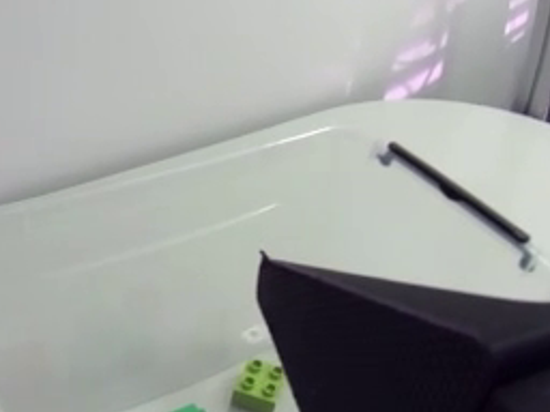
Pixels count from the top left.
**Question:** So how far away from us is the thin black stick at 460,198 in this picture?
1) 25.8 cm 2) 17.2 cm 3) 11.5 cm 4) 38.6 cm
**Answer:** 1) 25.8 cm

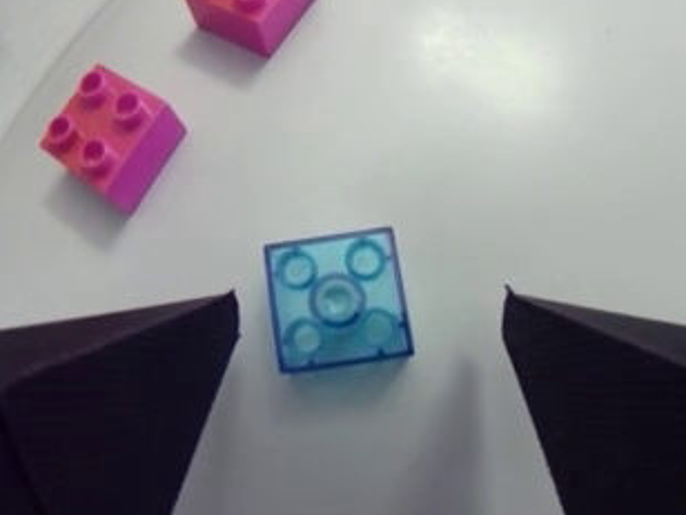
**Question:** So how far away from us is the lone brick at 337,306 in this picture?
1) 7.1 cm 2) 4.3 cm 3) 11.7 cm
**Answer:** 3) 11.7 cm

